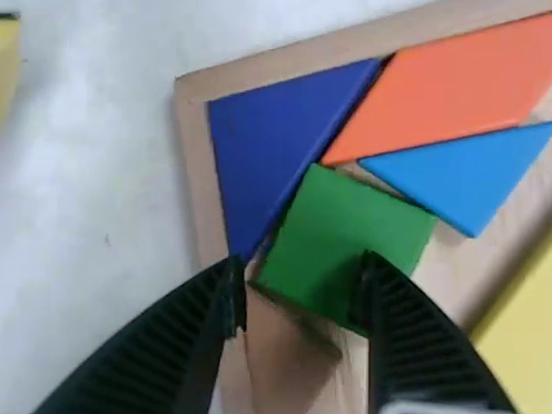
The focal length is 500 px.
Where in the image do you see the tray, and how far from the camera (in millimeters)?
(191,164), 158 millimeters

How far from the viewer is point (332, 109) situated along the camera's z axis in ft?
0.48

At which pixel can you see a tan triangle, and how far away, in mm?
(287, 371), 150 mm

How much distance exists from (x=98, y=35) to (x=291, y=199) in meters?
0.09

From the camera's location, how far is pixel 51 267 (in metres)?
0.18

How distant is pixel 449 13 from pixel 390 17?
0.02 meters

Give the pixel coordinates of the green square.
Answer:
(344, 237)

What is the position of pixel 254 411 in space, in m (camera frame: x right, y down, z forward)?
(-0.007, 0.062, 0.152)

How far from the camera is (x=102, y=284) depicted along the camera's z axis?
0.17m

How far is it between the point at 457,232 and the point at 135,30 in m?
0.12

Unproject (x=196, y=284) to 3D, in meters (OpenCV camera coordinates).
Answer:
(-0.019, 0.018, 0.119)

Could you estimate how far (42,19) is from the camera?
6.97 inches

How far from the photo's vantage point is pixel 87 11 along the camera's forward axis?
173 millimetres

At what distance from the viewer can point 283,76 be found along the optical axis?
152 millimetres

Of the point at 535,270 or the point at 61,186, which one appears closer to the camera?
the point at 535,270

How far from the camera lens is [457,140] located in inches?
5.50

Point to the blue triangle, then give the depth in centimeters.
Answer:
[275,130], 15.2 centimeters

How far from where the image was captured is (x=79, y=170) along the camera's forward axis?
0.572 feet
